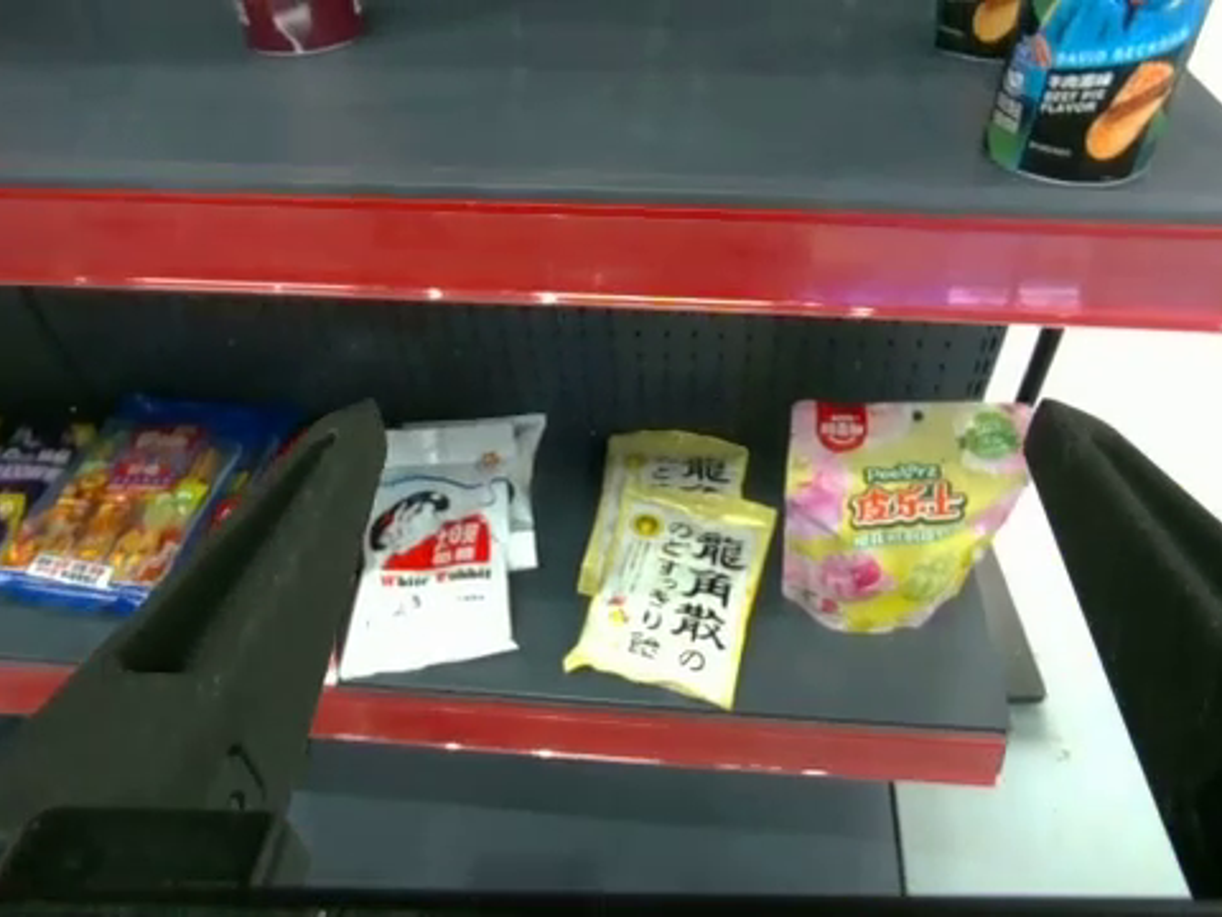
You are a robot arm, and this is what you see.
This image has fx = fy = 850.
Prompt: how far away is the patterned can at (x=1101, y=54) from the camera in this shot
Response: 30.4 centimeters

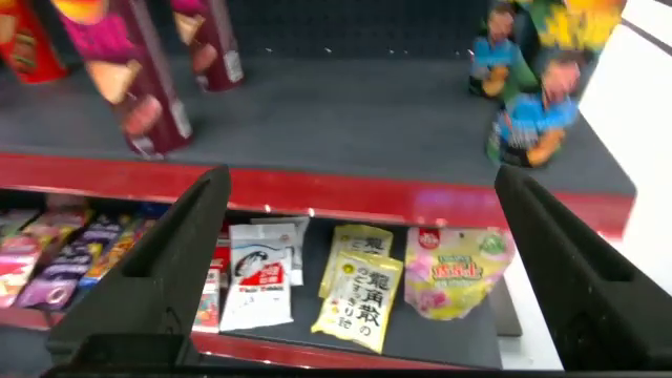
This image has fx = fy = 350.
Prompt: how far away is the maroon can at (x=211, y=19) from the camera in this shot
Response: 43.3 centimeters

